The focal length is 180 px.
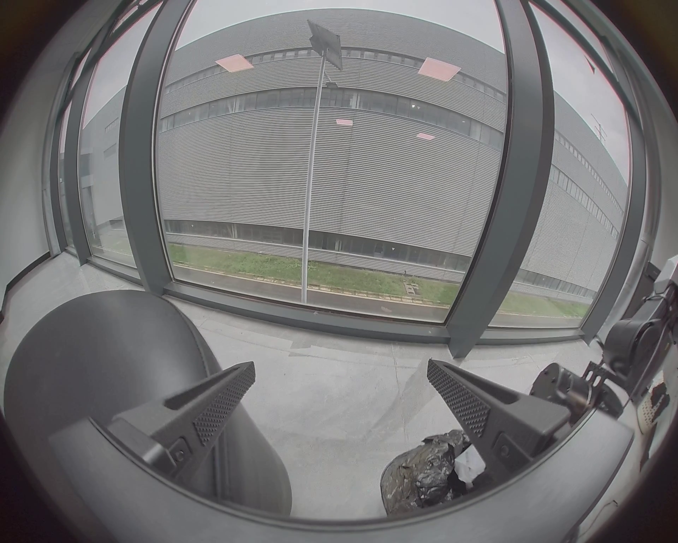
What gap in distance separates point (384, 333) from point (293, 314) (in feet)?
1.24

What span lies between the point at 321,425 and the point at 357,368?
0.23 meters

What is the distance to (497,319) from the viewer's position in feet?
2.38

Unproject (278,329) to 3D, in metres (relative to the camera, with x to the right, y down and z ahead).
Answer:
(-0.244, 0.231, 0.700)

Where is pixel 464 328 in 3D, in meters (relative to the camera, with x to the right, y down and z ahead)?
(0.493, 0.222, 0.615)

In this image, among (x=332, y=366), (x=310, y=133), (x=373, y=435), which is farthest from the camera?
(x=332, y=366)

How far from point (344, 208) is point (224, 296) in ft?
2.15

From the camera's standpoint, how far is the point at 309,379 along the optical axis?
528 millimetres

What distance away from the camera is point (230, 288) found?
773 millimetres

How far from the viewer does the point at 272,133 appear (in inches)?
18.65

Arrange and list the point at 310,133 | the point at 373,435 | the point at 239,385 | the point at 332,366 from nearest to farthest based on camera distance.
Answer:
the point at 239,385, the point at 373,435, the point at 310,133, the point at 332,366

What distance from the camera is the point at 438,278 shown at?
660mm

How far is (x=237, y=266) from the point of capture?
713 mm

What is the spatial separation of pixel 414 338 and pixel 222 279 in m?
0.89

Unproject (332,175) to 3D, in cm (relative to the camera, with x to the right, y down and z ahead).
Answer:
(-2.1, -29.9, 52.6)

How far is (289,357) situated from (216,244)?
0.54 m

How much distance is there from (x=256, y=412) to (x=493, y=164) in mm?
1068

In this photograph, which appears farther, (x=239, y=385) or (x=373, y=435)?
(x=373, y=435)

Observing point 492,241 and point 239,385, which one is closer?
point 239,385

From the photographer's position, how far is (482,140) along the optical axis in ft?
1.38

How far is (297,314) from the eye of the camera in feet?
2.40

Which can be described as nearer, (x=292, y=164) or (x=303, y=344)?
(x=292, y=164)

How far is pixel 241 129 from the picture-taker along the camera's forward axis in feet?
1.53
